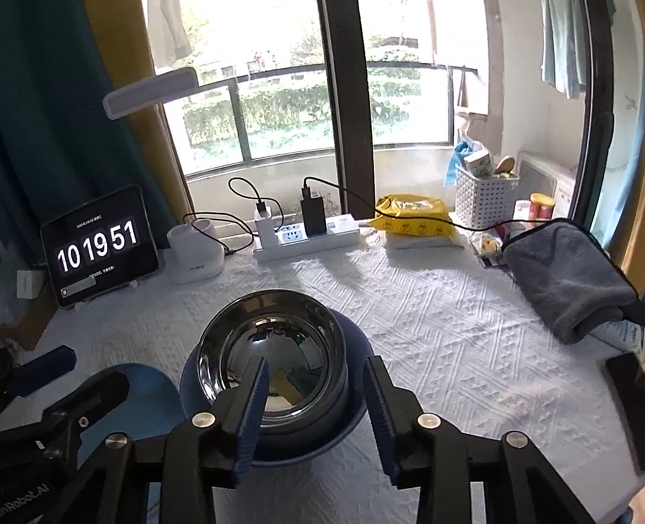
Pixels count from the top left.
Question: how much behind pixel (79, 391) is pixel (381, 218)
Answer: About 38.5 centimeters.

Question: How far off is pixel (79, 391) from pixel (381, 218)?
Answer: Best guess: 45.5 centimeters.

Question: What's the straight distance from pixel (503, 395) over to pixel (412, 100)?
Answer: Straight line: 213.2 centimeters.

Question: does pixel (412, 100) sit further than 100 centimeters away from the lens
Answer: yes

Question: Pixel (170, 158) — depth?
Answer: That's 47.4 centimeters.

